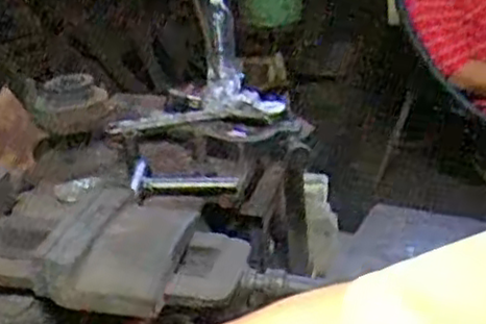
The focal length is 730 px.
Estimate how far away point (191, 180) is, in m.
1.528
